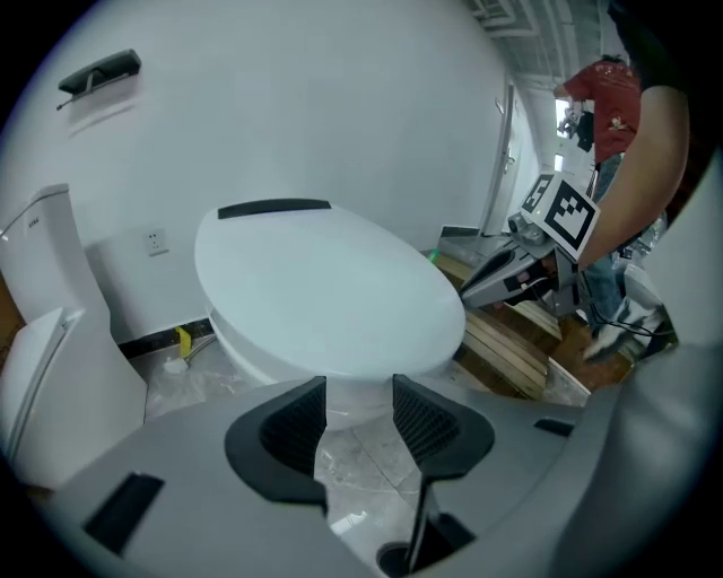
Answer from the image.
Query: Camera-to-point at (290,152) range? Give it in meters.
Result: 0.490
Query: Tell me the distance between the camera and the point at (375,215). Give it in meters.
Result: 0.836
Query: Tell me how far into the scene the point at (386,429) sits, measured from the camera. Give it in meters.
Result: 0.421
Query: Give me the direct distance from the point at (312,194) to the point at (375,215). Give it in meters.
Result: 0.348
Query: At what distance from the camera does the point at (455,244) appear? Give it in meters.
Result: 1.217
